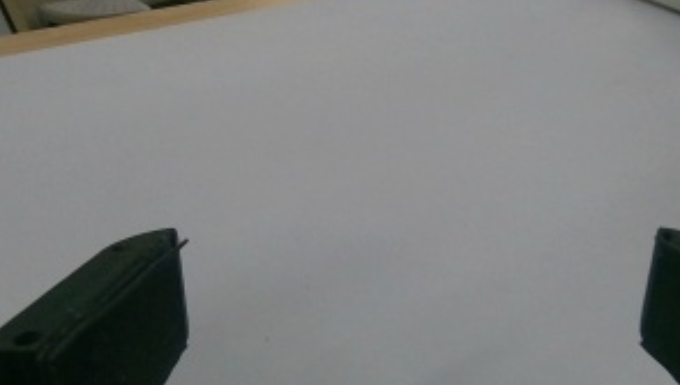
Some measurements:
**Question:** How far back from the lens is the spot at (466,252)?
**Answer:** About 20.2 cm

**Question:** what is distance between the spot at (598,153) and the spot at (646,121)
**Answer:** About 5.1 cm

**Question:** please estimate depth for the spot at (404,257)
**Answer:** About 20.1 cm

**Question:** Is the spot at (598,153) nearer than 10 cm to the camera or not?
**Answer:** No

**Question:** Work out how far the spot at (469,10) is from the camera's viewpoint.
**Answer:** About 40.1 cm

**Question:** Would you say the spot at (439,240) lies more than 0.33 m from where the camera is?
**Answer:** No

